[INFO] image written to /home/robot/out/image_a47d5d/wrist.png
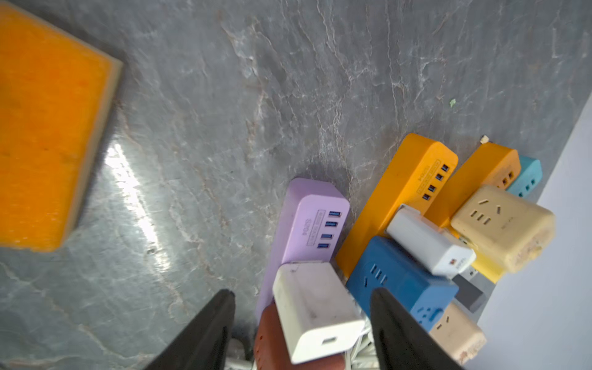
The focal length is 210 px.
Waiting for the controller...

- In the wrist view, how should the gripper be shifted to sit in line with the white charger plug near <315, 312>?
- right 0.013 metres, down 0.055 metres
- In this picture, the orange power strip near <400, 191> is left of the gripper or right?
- right
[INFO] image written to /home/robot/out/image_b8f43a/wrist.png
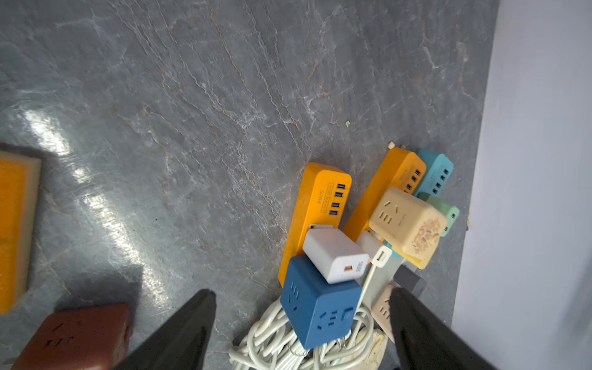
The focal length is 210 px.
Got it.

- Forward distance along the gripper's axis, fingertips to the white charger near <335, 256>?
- 0.082 metres
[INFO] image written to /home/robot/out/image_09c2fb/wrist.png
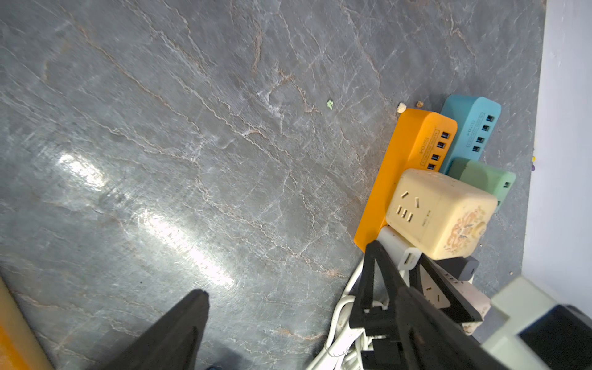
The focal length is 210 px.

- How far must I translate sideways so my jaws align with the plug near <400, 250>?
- right 0.098 metres
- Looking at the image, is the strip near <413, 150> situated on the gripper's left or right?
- right
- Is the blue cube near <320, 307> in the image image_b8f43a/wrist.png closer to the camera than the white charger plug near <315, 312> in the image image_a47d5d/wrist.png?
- no
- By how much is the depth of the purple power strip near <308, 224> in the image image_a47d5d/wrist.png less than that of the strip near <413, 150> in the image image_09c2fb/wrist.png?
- 0.027 metres
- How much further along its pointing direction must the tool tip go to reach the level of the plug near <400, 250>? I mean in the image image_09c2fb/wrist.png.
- 0.087 metres
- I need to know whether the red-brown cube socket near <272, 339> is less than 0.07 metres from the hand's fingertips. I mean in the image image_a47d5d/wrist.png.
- no
